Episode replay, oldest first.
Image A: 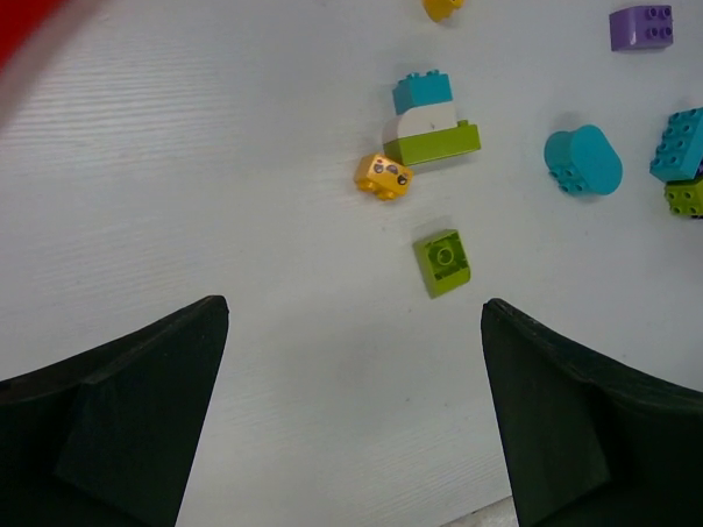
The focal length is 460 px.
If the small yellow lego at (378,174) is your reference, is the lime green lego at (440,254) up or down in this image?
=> down
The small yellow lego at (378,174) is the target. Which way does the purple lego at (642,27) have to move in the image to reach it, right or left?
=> left
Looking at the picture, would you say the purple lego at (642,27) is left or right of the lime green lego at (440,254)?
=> right
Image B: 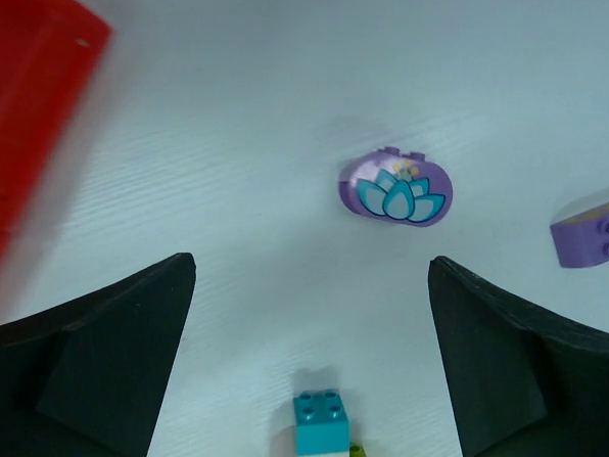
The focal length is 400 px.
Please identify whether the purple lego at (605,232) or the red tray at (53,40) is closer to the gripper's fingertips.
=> the red tray
